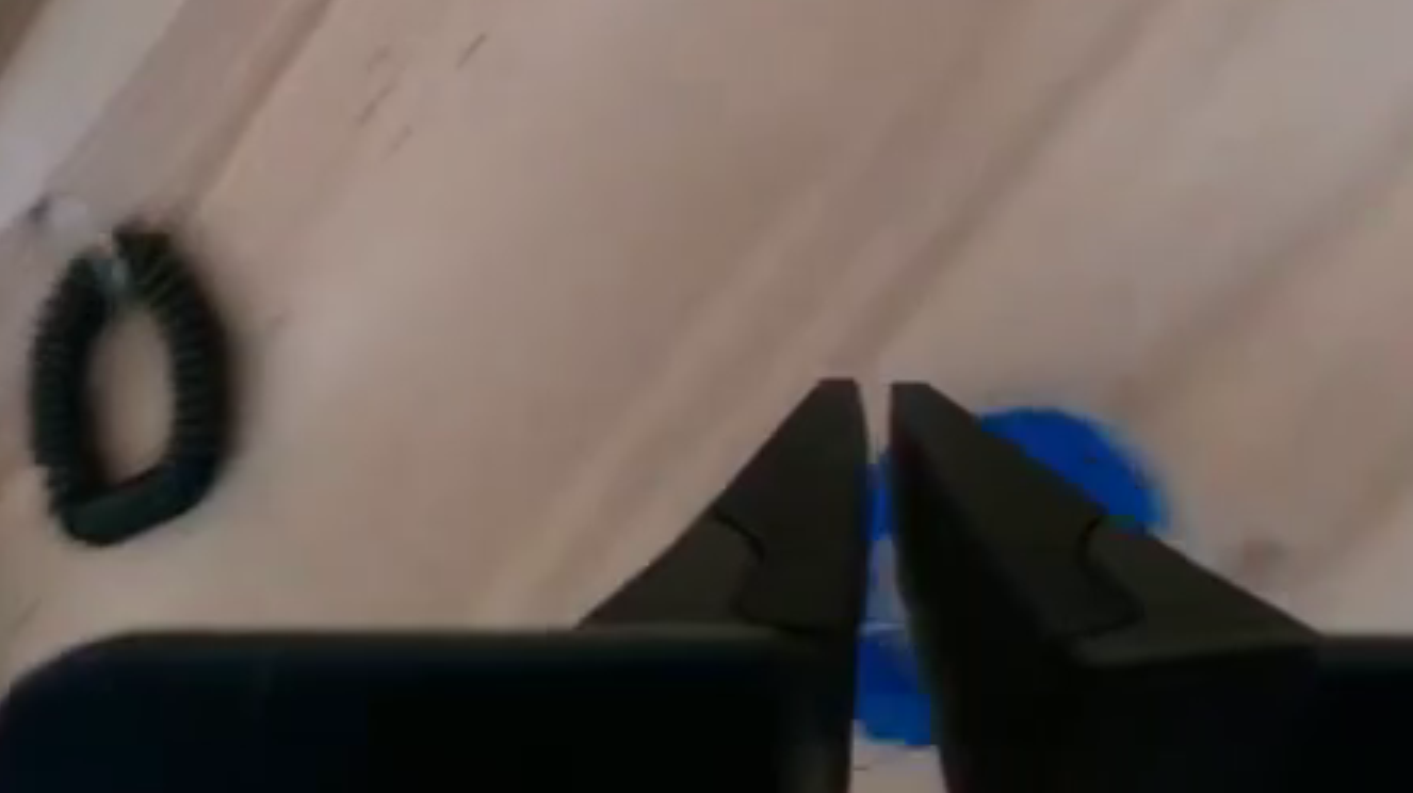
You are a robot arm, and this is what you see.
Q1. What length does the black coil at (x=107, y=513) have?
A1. 2.1 in

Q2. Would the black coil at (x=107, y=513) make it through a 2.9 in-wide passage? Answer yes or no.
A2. yes

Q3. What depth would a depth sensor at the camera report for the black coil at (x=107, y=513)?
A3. 7.1 in

